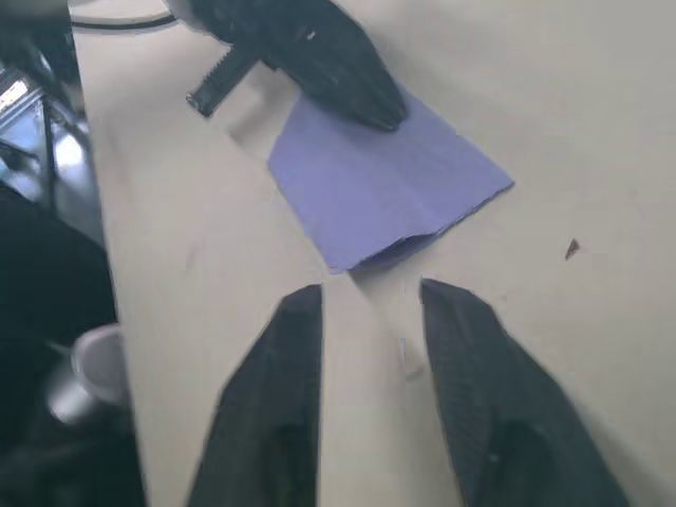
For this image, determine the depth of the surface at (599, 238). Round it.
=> around 13 cm
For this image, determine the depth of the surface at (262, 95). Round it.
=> around 22 cm
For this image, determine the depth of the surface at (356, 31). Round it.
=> around 17 cm
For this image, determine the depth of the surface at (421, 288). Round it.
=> around 10 cm
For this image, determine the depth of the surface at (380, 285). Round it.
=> around 15 cm
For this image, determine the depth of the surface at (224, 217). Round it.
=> around 19 cm
